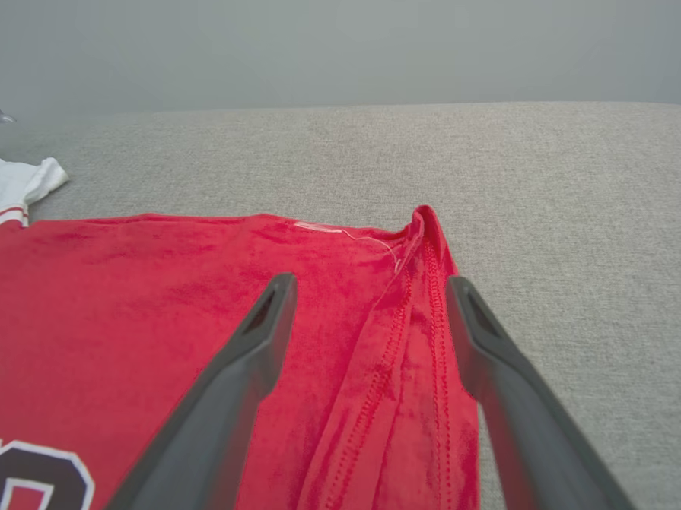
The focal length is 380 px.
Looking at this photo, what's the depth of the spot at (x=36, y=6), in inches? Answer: 20.9 inches
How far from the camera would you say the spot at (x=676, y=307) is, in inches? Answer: 6.8 inches
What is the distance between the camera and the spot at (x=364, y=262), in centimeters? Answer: 19.6 centimeters
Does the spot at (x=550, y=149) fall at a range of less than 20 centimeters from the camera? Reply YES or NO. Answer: NO
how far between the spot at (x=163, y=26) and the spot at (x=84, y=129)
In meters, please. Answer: 0.258 meters
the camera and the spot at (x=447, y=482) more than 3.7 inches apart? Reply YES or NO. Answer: YES
